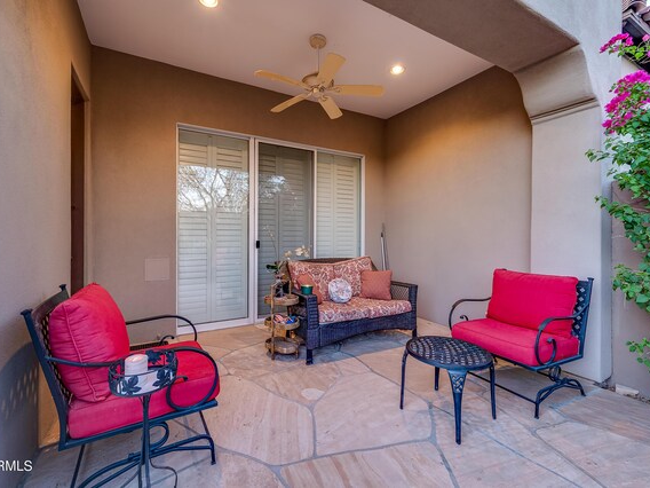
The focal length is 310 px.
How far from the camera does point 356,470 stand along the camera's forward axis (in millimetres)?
1577

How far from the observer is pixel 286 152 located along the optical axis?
433cm

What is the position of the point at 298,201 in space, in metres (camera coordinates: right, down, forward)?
(-0.40, -0.62, 4.43)

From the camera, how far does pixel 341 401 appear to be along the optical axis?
88.3 inches

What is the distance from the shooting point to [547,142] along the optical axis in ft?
9.28

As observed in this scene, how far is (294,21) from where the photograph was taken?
2.75 metres

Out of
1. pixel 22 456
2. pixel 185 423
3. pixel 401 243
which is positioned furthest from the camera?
pixel 401 243

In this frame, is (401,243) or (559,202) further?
(401,243)

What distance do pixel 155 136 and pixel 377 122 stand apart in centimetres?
330

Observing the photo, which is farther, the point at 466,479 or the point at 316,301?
the point at 316,301

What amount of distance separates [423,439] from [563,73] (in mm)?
2964

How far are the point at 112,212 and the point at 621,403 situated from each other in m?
4.78

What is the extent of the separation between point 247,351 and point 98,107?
9.82 ft

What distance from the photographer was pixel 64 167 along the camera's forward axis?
2.17m

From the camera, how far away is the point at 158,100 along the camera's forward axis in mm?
3446

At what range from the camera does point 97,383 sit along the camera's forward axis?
1.34 meters

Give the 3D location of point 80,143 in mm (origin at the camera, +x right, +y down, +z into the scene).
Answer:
(-2447, -1001, 2995)

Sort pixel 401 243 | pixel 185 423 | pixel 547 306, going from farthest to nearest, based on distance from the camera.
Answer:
pixel 401 243
pixel 547 306
pixel 185 423

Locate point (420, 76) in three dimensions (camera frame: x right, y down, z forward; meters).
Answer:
(1.14, -2.02, 3.73)

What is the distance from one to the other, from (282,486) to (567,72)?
11.5 ft

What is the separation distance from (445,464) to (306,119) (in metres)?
4.12

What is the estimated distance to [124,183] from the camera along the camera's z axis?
3.27 metres

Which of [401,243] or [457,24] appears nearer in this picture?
[457,24]
